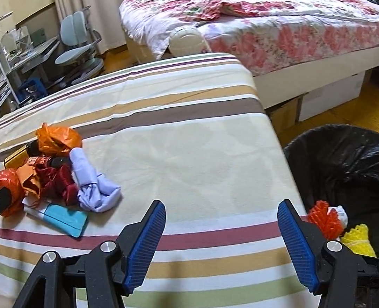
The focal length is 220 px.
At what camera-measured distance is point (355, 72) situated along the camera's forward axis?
3.044 feet

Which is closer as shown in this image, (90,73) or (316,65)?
(316,65)

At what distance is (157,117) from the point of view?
242mm

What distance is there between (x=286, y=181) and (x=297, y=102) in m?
0.949

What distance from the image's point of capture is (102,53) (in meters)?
2.479

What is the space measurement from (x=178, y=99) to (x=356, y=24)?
1.094 metres

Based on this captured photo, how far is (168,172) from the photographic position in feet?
0.605

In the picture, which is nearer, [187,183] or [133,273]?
[133,273]

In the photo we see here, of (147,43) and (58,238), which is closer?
(58,238)

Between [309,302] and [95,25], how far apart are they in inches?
117.72

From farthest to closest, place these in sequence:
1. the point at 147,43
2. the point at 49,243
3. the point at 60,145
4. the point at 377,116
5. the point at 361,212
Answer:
the point at 377,116
the point at 147,43
the point at 361,212
the point at 60,145
the point at 49,243

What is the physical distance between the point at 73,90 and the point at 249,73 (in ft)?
1.087

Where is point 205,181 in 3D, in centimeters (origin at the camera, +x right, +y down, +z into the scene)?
(1.3, 2.2, 17.2)

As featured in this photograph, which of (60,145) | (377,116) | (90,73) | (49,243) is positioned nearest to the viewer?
(49,243)

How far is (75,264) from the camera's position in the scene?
7.5cm

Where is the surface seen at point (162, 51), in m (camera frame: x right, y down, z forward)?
(-0.087, -0.296, 0.576)

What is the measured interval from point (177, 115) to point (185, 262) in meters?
0.157

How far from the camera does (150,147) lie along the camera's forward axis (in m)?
0.209

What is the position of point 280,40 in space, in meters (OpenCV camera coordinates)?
(0.305, -0.398, 0.629)

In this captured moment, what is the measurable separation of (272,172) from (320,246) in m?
0.101

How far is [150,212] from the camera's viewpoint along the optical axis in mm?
107

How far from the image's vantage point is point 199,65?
0.329 meters

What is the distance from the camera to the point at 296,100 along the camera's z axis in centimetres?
93.6
